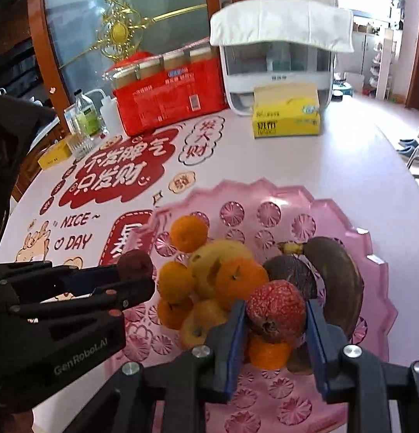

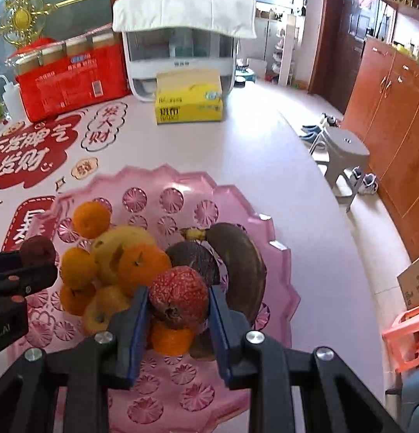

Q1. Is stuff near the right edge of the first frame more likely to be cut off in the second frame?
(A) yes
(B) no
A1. B

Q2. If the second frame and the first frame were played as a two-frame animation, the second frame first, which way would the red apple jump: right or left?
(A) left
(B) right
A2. B

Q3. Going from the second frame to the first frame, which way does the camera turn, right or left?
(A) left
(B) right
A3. A

